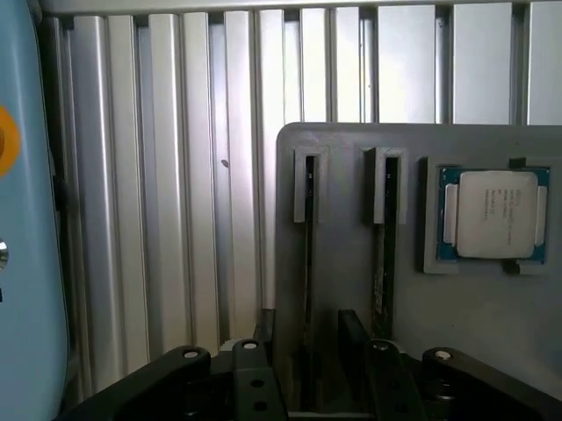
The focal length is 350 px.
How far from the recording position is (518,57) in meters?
0.184

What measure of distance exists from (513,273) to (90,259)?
23.0 cm

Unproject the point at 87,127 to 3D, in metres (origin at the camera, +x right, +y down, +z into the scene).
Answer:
(-0.107, -0.048, 0.190)

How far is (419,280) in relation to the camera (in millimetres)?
181

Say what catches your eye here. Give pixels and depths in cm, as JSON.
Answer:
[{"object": "ram", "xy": [308, 259], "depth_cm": 18.2}]

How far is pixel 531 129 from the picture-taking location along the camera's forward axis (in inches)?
6.99

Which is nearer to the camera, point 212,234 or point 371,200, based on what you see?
point 371,200

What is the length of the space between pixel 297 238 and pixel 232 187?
0.149ft

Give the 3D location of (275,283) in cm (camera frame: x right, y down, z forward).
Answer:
(-0.3, 3.7, 18.7)

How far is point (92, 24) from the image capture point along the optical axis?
0.185 metres

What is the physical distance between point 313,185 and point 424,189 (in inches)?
2.27

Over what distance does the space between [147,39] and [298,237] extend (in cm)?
13.6

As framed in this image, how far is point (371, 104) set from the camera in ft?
0.609

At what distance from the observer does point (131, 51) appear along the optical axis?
0.187m

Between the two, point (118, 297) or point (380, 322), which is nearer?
point (380, 322)

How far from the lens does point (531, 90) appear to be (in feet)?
0.597

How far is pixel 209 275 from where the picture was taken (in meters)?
0.194
